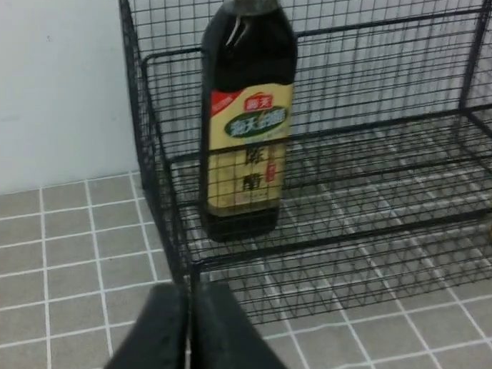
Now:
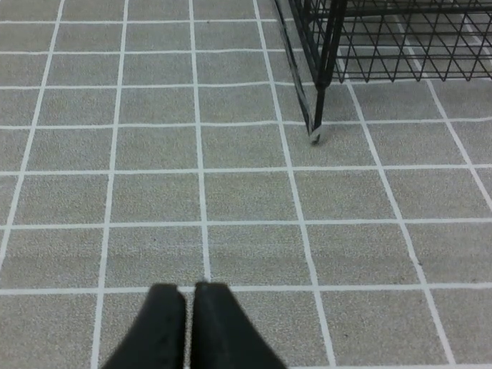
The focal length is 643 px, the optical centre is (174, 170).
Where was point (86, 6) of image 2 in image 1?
[12, 256]
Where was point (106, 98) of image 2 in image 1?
[36, 353]
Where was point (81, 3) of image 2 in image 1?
[7, 254]
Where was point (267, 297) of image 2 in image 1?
out of view
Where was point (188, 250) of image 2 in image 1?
out of view
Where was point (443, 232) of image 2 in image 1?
out of view
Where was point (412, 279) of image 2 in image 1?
out of view
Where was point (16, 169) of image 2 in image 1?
out of view
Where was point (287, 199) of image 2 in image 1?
out of view
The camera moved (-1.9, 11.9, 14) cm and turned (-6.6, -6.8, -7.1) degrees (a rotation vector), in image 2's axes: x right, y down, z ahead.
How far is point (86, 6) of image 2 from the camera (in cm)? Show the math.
Match in image 1: (12, 256)
Lens distortion: small
Corrected for the turn = (12, 256) rotated by (6.6, 6.8, 7.1) degrees = (87, 165)
Shift in y = 165 − 6 = 159 px
Pixels from centre = 165 − 170 = -5 px
Depth = (focal length × move down − pixels from centre × move ahead) / shift = (643 × 11.9 − (-5) × 14) / 159 = (7651.7 − (-70)) / 159 = 7721.7 / 159 = 48.6 cm
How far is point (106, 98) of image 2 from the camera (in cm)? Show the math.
Match in image 1: (36, 353)
Lens distortion: small
Corrected for the turn = (36, 353) rotated by (6.6, 6.8, 7.1) degrees = (100, 260)
Shift in y = 260 − 98 = 162 px
Pixels from centre = 260 − 170 = 90 px
Depth = (focal length × move down − pixels from centre × move ahead) / shift = (643 × 11.9 − 90 × 14) / 162 = (7651.7 − 1260) / 162 = 6391.7 / 162 = 39.5 cm
